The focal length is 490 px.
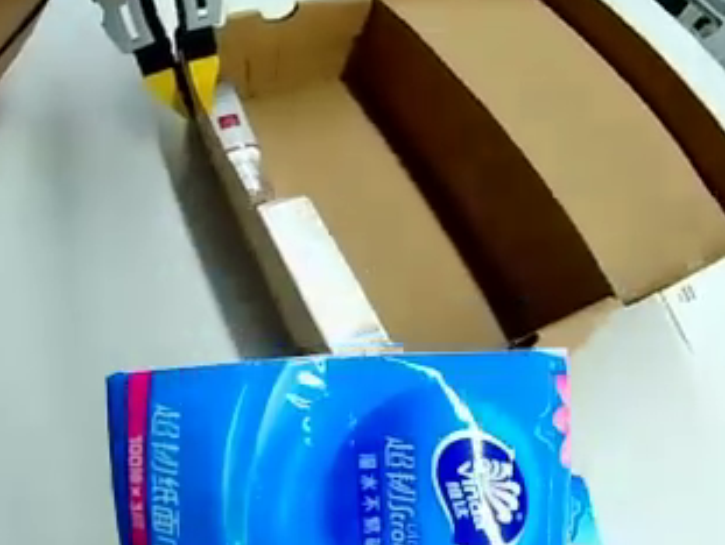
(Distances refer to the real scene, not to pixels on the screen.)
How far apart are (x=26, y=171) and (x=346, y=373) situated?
1.255 ft

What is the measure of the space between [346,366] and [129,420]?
42mm

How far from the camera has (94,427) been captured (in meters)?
0.247

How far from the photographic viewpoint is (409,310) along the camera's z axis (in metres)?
0.313

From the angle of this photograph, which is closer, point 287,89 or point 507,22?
point 507,22

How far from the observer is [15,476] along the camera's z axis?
22.2cm

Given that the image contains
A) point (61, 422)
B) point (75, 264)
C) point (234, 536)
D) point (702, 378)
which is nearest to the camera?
point (234, 536)

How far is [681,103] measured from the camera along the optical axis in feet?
0.969

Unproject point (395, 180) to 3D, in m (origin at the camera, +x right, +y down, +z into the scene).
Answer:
(0.025, -0.070, 0.367)

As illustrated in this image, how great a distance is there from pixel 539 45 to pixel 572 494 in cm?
31.4

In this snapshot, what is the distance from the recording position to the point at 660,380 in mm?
326

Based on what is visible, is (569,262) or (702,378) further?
(702,378)

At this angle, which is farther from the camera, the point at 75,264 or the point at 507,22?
the point at 507,22

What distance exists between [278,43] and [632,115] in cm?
26.4

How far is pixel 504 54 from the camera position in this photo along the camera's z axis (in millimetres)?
324

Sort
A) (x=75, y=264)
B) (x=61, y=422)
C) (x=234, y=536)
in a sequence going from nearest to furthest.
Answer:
1. (x=234, y=536)
2. (x=61, y=422)
3. (x=75, y=264)

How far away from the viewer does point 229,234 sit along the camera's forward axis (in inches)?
12.77

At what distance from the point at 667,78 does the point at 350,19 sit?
243 mm

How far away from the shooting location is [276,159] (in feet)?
1.185

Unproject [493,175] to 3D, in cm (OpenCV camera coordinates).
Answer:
(8.2, -6.4, 30.4)

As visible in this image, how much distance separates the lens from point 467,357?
8.8 centimetres

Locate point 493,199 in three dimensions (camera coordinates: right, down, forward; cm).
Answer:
(8.4, -5.0, 31.1)

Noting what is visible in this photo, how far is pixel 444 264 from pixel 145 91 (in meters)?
0.295
